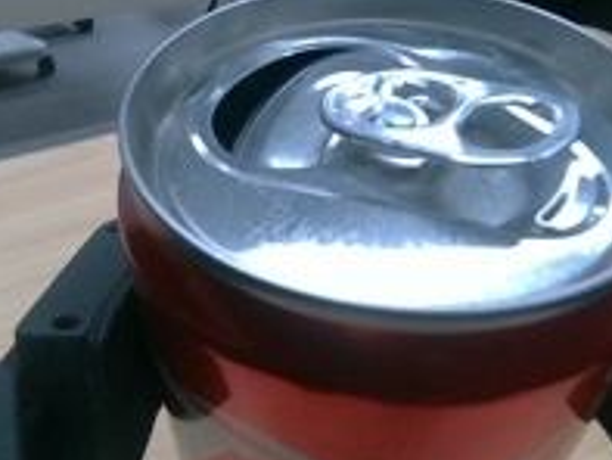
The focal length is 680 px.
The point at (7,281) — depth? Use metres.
It's about 0.37 metres away.

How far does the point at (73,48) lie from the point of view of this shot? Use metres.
Estimated at 2.16 metres.

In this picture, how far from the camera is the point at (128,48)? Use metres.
Its depth is about 2.16 metres.

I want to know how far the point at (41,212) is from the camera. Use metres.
I'd estimate 0.42 metres.

